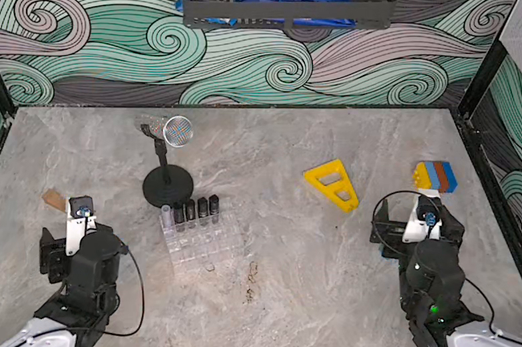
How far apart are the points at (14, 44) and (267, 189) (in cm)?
68.5
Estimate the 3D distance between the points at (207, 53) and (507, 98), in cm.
70.8
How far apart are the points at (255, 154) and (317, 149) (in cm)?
14.9
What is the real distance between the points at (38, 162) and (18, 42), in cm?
28.7
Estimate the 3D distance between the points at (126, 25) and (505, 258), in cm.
94.0
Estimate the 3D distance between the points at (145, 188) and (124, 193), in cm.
5.0
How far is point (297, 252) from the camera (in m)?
0.977
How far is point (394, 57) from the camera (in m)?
1.175
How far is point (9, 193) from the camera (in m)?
1.067
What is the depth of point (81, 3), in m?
1.057
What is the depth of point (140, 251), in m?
0.975
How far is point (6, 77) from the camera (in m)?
1.207
